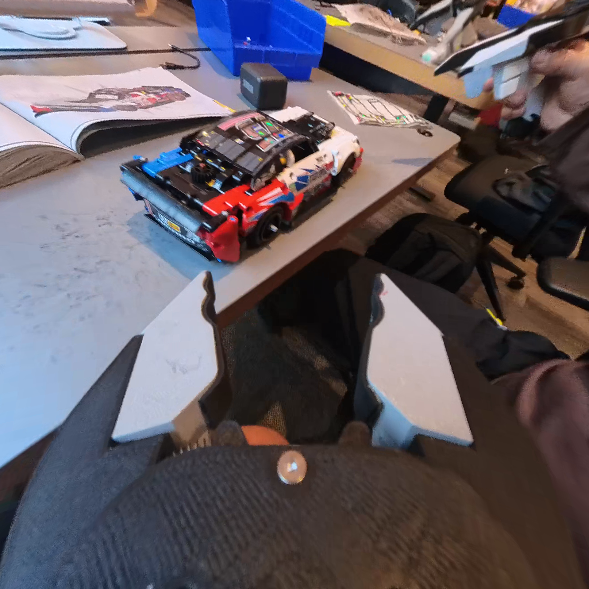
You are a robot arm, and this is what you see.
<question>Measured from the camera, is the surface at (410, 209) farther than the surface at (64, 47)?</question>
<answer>Yes.</answer>
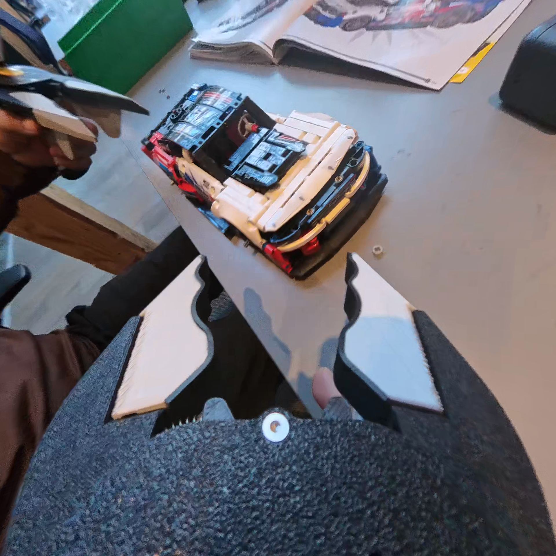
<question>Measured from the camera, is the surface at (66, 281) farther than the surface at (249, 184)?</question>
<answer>Yes.</answer>
